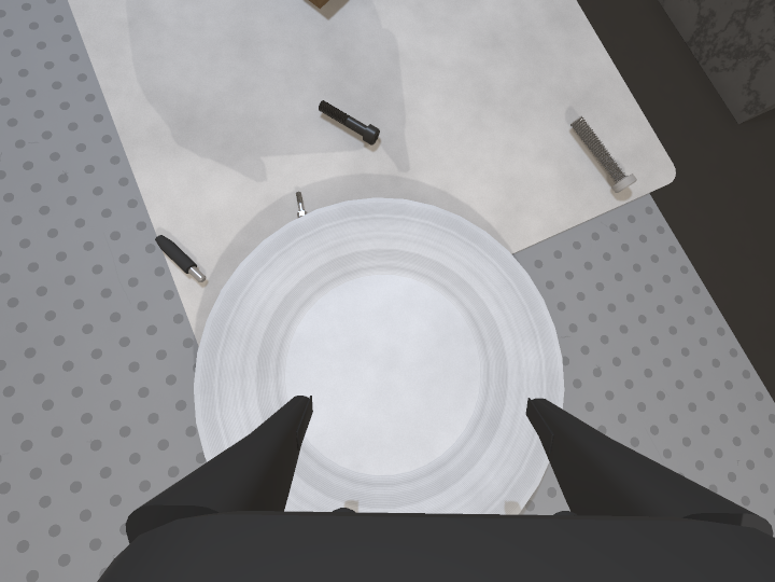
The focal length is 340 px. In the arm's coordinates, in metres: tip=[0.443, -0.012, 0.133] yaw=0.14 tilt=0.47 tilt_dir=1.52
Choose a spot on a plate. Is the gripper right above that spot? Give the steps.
Plate: at (385, 360)
Where the gripper would land: (389, 378)
Error right in the picture ~ -0.002 m
Error up in the picture ~ 0.011 m
Picture right, in the arm's axes = (cos(yaw), sin(yaw)) = (cos(0.14), sin(0.14)) = (0.990, 0.140)
Picture up, in the arm's axes = (-sin(yaw), cos(yaw)) = (-0.140, 0.990)
Move = error right * picture right + error up * picture up = -0.002 * (0.990, 0.140) + 0.011 * (-0.140, 0.990) = (-0.004, 0.011) m
Target = tip + move = (0.443, -0.012) + (-0.004, 0.011) = (0.439, -0.001) m
Length of the move = sqrt((-0.004)**2 + 0.011**2) = 0.012 m
Lined up (within 0.02 m)? 0.012 < 0.02, so yes
